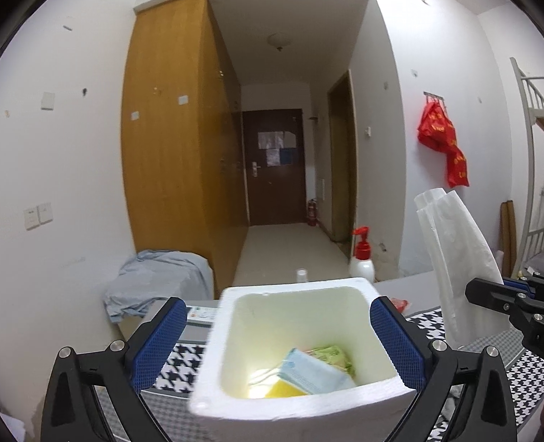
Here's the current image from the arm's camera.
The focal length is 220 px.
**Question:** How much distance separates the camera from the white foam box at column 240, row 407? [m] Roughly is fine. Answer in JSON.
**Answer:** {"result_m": 0.10}

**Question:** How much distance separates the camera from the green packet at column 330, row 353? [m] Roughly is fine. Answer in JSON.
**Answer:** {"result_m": 0.25}

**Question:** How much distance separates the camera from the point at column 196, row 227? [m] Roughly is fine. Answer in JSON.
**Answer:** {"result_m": 1.34}

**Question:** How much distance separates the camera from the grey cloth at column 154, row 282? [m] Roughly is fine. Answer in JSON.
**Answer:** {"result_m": 1.05}

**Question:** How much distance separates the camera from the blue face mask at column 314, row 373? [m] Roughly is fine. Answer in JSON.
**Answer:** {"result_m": 0.20}

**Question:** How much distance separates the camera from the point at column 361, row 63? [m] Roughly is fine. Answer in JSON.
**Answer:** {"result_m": 1.46}

